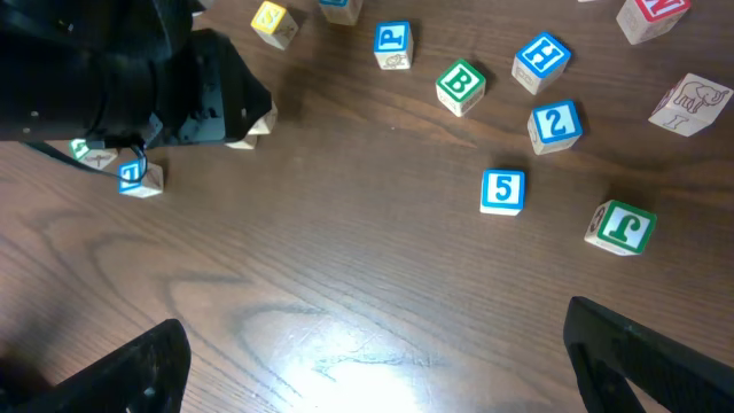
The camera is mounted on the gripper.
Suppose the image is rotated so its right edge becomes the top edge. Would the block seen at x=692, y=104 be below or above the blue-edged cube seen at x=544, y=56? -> above
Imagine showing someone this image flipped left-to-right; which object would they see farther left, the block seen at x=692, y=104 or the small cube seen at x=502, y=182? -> the block
